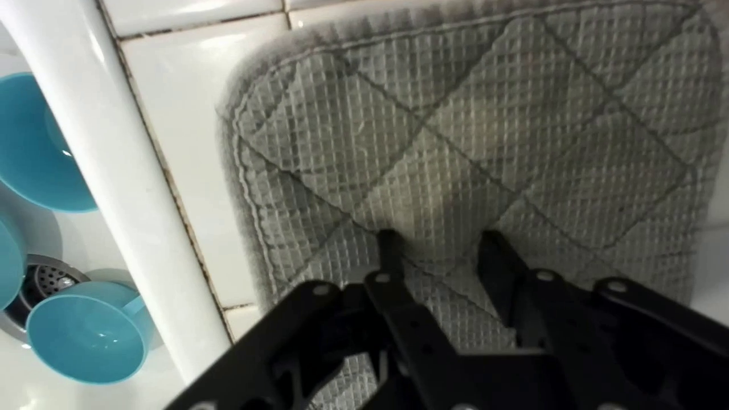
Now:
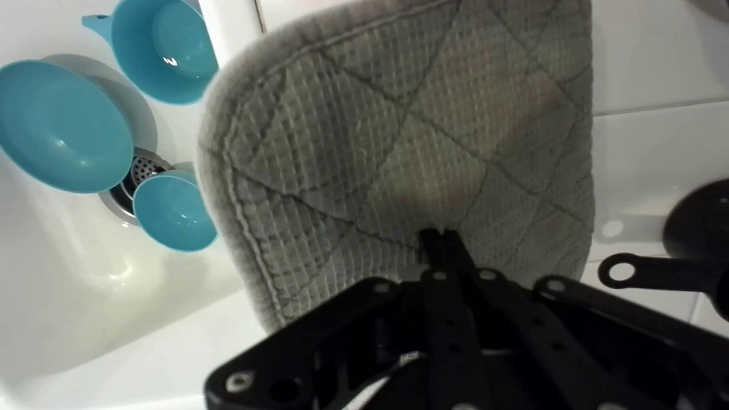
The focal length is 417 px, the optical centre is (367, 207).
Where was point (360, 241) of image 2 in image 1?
moved
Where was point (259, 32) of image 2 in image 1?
[151, 156]
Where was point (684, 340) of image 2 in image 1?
on the gripper
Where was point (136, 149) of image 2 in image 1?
[32, 256]
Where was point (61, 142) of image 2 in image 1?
out of view
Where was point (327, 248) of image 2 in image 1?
moved
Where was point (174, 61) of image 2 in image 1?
hidden
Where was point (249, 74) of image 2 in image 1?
moved
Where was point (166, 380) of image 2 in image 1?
out of view
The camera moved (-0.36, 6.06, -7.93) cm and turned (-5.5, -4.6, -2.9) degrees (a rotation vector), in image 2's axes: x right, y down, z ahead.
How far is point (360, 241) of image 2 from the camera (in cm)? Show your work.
Match in image 1: it moved, so can't triangulate
Depth ≈ 15.6 cm
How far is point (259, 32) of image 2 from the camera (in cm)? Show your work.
Match in image 1: (151, 156)
Lens distortion: small
With the camera's turn undone = (151, 156) rotated by (5.5, 4.6, 2.9) degrees = (192, 108)
Shift in y = 108 - 32 = 76 px
Pixels from centre = 108 - 207 = -99 px
Depth = (focal length * move down - pixels from centre * move ahead) / shift = (417 * 6.06 - (-99) * (-7.93)) / 76 = (2527.02 - 785.07) / 76 = 1741.95 / 76 = 22.9 cm
